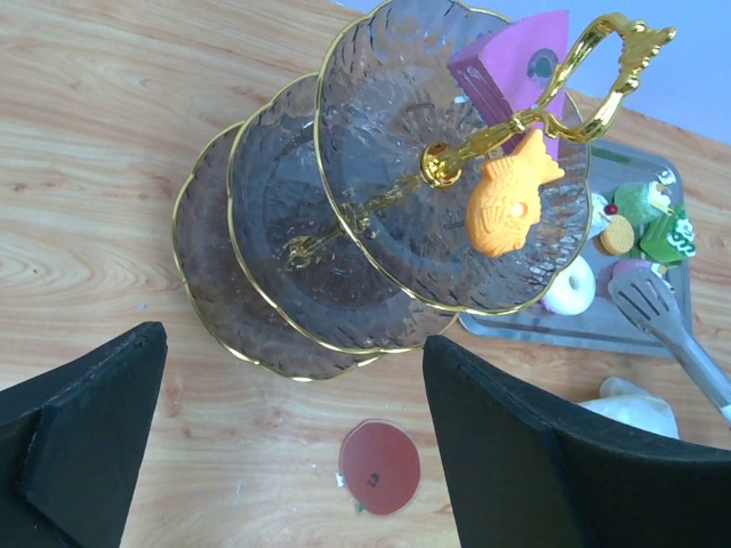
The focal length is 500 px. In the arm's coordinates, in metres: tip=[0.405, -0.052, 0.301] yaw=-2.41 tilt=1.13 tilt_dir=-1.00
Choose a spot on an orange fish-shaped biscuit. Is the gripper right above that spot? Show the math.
Orange fish-shaped biscuit: pixel (503, 211)
Going straight down, the gripper lands at: (188, 371)
Offset right in the picture ≈ 0.117 m
Offset up in the picture ≈ 0.070 m
Picture right, in the arm's axes = (cos(yaw), sin(yaw)) = (cos(-2.41), sin(-2.41)) = (-0.744, -0.668)
Picture up, in the arm's axes = (-sin(yaw), cos(yaw)) = (0.668, -0.744)
Move = offset right × picture right + offset up × picture up = 0.117 × (-0.744, -0.668) + 0.070 × (0.668, -0.744) = (-0.040, -0.130) m
New position = tip + move = (0.405, -0.052) + (-0.040, -0.130) = (0.365, -0.182) m
Length of the move = √((-0.040)² + (-0.130)²) = 0.136 m
Lined up (within 0.02 m)? 0.136 ≥ 0.02, so no
